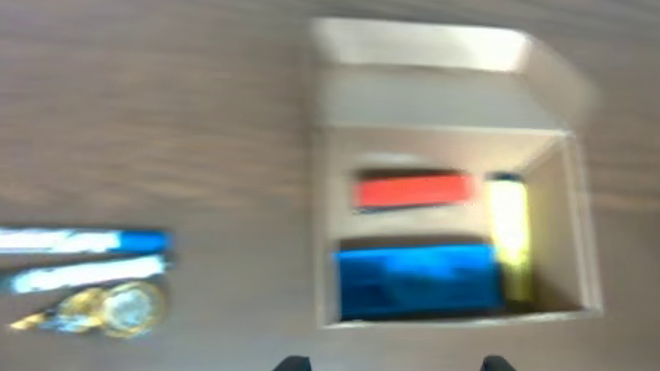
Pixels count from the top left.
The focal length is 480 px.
How far is the box at (x=444, y=96) from where the picture was taken (inches)? Just the number. 15.9
Teleop here, how wide is the box at (x=444, y=96) so I can set the jaws (inches)? Just the number. 8.8
